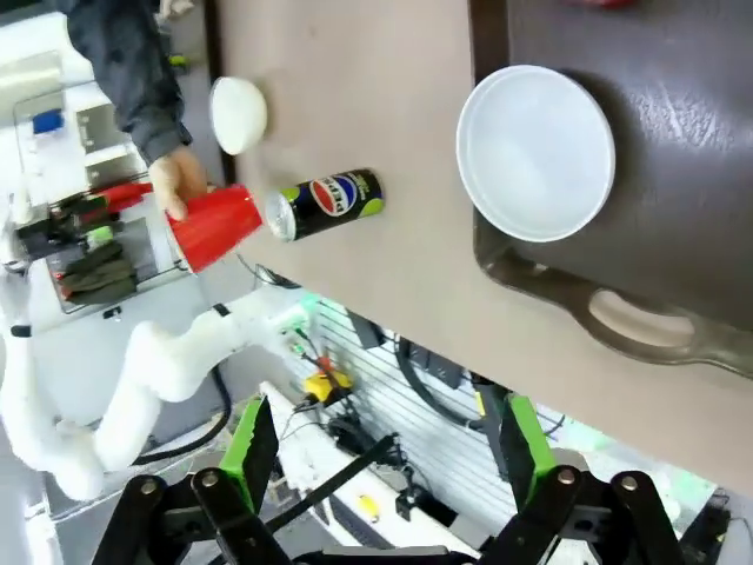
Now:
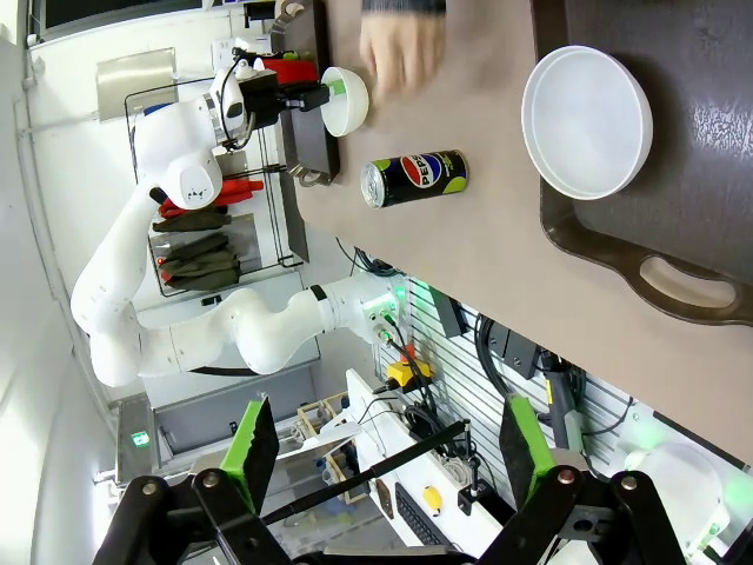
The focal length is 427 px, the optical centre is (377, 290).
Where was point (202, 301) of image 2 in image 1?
[104, 314]
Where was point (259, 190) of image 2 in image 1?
[149, 192]
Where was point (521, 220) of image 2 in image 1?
[449, 246]
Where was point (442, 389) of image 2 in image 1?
[363, 398]
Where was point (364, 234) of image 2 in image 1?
[267, 252]
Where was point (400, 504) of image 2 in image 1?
[336, 512]
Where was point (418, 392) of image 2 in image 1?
[339, 404]
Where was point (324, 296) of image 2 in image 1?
[228, 312]
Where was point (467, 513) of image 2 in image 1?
[407, 519]
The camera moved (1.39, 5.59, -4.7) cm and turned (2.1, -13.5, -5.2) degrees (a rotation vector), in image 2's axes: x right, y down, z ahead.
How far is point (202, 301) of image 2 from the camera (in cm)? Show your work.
Match in image 1: (104, 314)
Lens distortion: too large to triangulate
Estimated depth ≈ 389.3 cm
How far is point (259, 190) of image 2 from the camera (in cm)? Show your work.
Match in image 1: (149, 192)
Lens distortion: too large to triangulate
Estimated depth ≈ 386.0 cm
